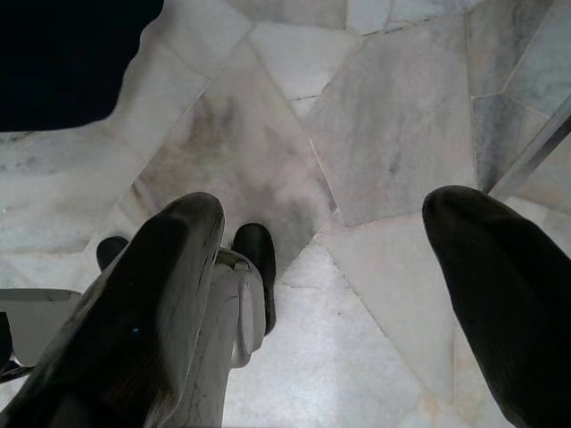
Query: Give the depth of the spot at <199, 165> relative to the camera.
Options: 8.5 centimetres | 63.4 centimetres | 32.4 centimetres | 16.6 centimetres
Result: 63.4 centimetres
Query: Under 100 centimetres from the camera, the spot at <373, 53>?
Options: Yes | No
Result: Yes
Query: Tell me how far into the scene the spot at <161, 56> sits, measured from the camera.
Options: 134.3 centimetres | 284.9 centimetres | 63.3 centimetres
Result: 63.3 centimetres
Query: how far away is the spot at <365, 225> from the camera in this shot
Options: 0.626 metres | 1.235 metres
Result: 0.626 metres
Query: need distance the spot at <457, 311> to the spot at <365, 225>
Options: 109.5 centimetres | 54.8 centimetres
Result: 54.8 centimetres
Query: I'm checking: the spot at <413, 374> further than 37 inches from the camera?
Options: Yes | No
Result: No
